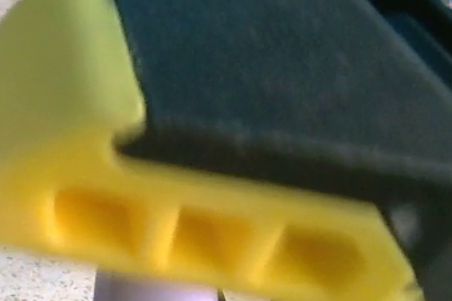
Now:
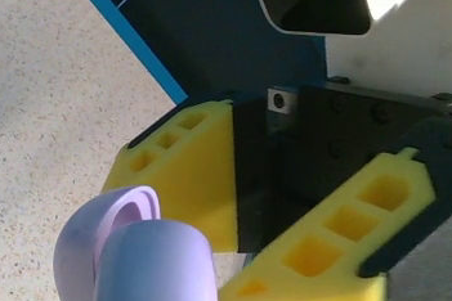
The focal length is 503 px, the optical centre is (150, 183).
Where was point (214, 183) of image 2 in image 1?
hidden
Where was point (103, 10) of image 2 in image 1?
hidden
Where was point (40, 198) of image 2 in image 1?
hidden
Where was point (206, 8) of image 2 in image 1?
hidden
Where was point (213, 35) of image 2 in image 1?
hidden
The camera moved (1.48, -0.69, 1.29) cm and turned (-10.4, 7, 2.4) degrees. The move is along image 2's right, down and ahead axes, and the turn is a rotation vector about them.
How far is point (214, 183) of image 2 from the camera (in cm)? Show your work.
Match in image 1: hidden, so can't triangulate
Depth by eye ≈ 17.4 cm
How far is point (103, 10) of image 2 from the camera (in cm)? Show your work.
Match in image 1: hidden, so can't triangulate
Depth by eye ≈ 63.3 cm
